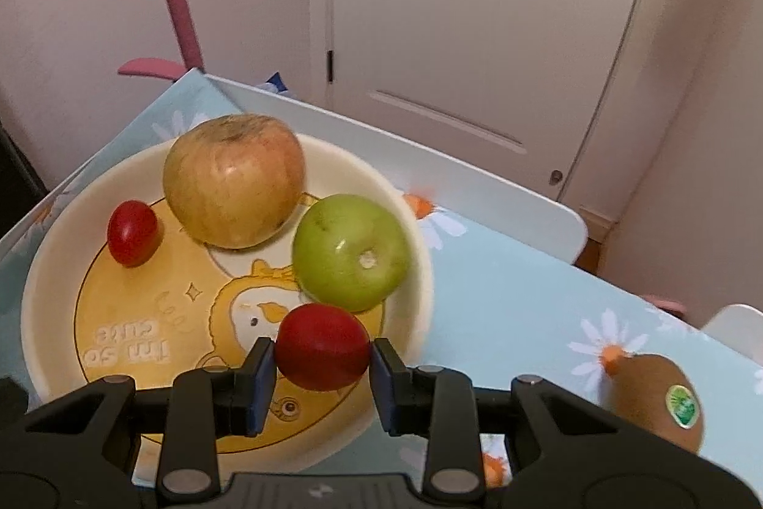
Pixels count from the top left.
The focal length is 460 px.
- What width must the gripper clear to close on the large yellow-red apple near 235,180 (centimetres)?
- Approx. 7.1 cm
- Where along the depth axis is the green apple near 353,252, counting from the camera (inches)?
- Approx. 7.5 in
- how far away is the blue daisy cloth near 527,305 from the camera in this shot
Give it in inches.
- Approx. 8.9 in
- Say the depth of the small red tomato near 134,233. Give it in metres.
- Approx. 0.227 m
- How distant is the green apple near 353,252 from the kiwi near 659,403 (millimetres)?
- Approx. 160 mm
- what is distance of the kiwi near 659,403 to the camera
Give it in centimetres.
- Approx. 15.3 cm
